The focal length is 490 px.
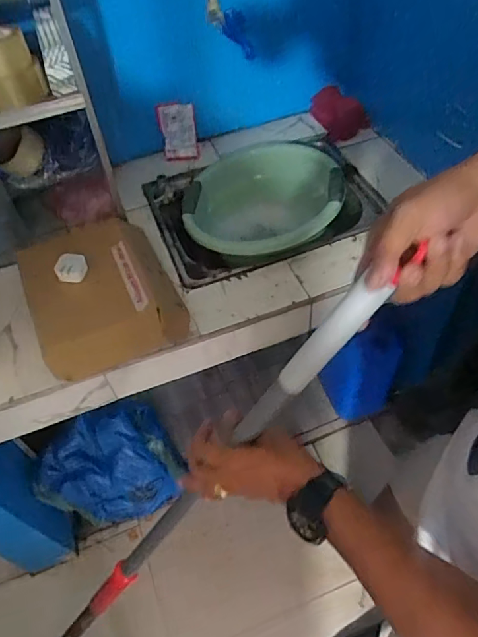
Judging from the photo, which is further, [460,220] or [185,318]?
[185,318]

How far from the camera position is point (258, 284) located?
3.131 feet

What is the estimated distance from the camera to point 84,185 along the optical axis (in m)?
1.017

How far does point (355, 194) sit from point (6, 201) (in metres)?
0.733

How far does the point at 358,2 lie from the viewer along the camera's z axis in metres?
0.997

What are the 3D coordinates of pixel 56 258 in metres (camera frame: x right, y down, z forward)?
(-0.320, -0.106, 0.852)

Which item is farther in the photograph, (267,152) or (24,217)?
(267,152)

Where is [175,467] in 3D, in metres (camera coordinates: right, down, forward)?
(-0.177, 0.414, 1.353)

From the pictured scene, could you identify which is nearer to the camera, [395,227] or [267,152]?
[395,227]

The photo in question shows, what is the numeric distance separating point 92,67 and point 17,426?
2.279ft

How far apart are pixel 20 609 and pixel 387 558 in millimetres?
1326

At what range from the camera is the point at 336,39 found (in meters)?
1.071

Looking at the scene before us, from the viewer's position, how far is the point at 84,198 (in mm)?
1035

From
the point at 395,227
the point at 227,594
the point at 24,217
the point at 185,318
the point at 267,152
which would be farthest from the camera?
the point at 227,594

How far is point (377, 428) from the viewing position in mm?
1590

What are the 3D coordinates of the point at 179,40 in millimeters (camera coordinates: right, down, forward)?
(-129, -608, 1065)

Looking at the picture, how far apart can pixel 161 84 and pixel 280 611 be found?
4.569 ft

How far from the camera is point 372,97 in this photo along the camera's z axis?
3.929 feet

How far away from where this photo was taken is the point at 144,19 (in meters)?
0.995

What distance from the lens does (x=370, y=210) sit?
103.9 cm

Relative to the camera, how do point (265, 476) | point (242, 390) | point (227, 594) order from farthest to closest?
point (242, 390)
point (227, 594)
point (265, 476)

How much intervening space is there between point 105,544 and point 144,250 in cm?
97.9

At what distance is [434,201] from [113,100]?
877 mm
